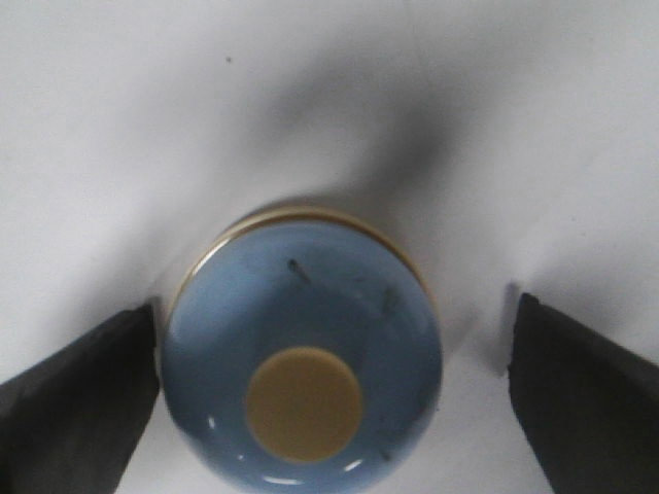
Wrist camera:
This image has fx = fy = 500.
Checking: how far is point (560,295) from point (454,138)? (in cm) Approximately 4.6 centimeters
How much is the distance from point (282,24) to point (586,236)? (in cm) Approximately 8.8 centimeters
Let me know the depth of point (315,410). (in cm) Approximately 8.8 centimeters
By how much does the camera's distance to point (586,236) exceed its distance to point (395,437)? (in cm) Approximately 3.0 centimeters
